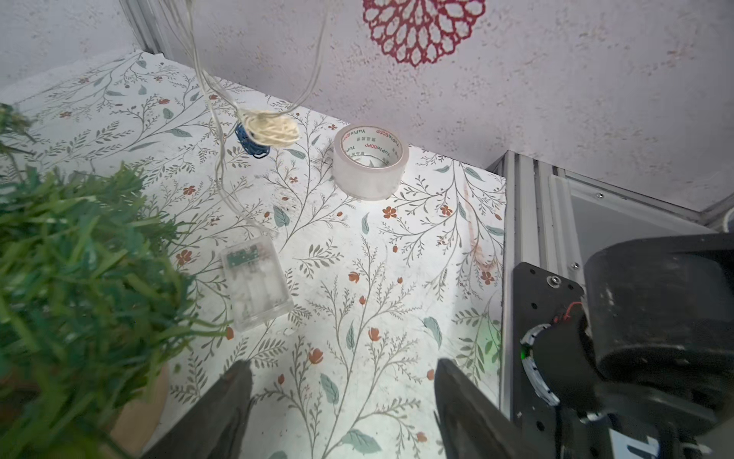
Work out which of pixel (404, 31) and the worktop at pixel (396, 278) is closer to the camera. The worktop at pixel (396, 278).
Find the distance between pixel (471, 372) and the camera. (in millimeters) ~230 mm.
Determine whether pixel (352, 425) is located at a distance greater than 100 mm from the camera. Yes.
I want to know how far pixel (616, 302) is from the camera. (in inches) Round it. ~6 in.
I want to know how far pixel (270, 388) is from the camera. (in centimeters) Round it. ~21 cm.
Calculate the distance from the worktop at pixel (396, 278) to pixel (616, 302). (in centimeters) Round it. ~17 cm.
